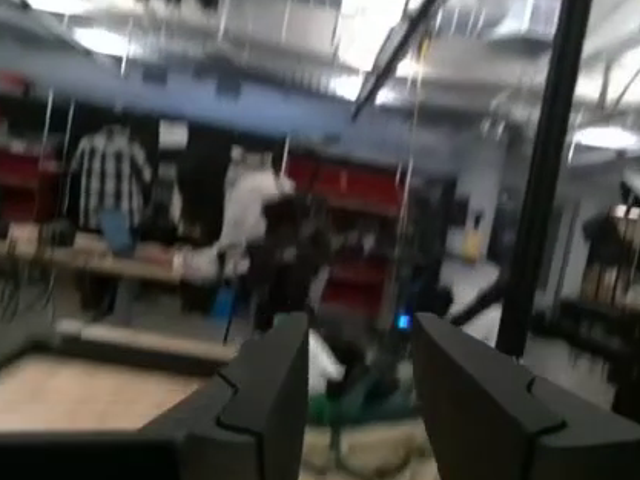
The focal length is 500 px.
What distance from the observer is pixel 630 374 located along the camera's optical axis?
2.648ft

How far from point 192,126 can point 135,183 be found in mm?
997

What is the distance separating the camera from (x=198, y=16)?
4140 millimetres

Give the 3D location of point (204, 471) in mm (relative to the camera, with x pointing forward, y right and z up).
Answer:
(42, -10, -20)

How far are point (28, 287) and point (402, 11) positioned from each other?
313.2cm

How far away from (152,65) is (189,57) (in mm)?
344

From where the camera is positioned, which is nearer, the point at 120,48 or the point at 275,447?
the point at 275,447

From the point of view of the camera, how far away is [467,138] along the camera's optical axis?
14.478 feet

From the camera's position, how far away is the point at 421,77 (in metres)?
4.380

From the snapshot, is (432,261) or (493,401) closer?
(493,401)

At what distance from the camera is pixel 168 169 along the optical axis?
175.87 inches

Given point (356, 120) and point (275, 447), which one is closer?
point (275, 447)

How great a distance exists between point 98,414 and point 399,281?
3.993 m

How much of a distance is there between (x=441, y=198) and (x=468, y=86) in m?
1.012

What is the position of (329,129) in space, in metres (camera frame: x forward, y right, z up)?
(4.484, 0.082, 0.989)

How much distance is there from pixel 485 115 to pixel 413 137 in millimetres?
653

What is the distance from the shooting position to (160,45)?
4.420 meters

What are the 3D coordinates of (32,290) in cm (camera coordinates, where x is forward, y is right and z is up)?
(331.2, -193.3, -34.1)

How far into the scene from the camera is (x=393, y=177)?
446.3 centimetres

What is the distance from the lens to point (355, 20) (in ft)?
12.781

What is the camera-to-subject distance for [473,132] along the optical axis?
440.8 cm
